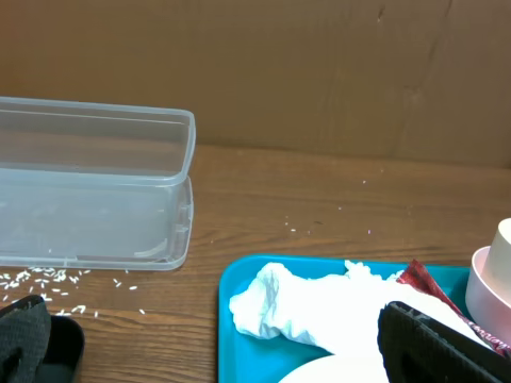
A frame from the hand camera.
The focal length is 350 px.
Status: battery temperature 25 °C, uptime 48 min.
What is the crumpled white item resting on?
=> A blue tray.
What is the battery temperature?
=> The battery temperature is 25 °C.
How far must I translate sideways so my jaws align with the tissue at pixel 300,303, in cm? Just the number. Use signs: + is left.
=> -6.5
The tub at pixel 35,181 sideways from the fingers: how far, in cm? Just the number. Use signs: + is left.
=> 15.3
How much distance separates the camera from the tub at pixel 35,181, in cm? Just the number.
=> 29.0
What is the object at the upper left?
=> It is a clear plastic container.
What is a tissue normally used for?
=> It is normally used for wiping or cleaning things up.
